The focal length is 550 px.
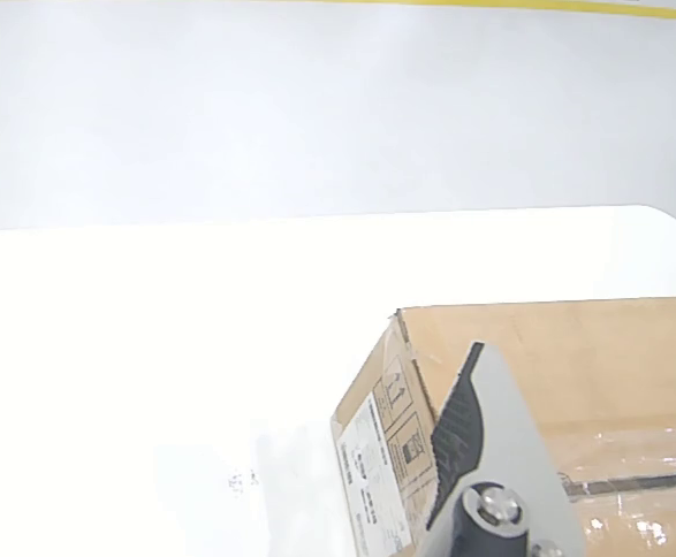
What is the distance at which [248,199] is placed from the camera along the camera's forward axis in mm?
1521

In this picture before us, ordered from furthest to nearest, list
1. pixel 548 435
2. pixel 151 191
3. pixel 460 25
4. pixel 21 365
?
pixel 460 25 → pixel 151 191 → pixel 21 365 → pixel 548 435

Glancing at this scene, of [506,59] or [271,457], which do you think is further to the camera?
[506,59]

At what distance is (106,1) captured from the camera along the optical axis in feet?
6.471

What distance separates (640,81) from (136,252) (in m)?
2.474

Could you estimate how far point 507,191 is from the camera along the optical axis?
5.995 ft

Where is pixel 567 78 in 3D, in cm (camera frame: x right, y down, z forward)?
(83.6, -74.1, 234.4)

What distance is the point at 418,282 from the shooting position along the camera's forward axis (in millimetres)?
608

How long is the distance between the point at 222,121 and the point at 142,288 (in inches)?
51.13

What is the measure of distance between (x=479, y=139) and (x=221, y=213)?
3.069ft

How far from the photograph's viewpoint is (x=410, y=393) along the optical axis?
1.116 ft

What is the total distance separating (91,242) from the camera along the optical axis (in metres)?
0.529

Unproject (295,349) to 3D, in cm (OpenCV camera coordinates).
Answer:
(-3.9, 6.6, 51.7)

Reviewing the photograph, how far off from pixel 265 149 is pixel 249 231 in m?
1.137

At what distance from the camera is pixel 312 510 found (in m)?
0.430

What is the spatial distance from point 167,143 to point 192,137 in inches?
3.27

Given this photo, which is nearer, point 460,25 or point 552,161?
point 552,161

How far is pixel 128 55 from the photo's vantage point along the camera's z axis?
70.74 inches

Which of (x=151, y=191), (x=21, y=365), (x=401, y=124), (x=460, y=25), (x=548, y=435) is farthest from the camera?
(x=460, y=25)

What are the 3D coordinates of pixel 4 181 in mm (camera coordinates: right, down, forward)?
(-878, -272, 1325)

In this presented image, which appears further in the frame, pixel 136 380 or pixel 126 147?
pixel 126 147

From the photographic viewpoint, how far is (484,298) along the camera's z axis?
2.025ft

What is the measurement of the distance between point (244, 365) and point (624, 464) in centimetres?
28.6
